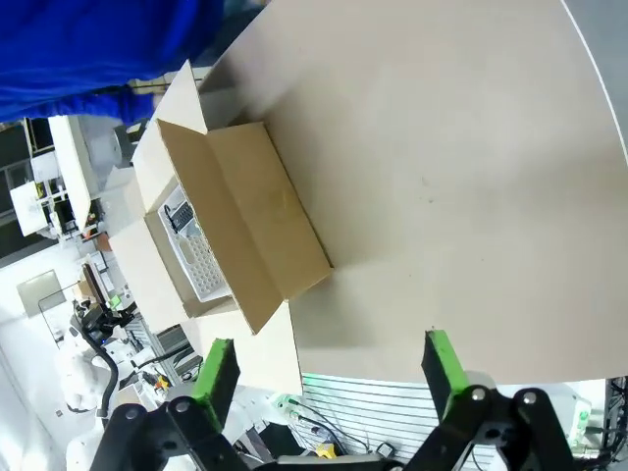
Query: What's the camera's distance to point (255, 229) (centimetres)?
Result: ~45.7 centimetres
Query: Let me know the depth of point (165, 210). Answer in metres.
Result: ~0.621 metres
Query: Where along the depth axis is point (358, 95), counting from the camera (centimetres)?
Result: ~39.5 centimetres
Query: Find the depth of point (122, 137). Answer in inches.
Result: ~87.1 inches
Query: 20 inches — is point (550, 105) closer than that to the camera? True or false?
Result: true
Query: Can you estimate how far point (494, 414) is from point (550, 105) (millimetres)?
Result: ~298 millimetres
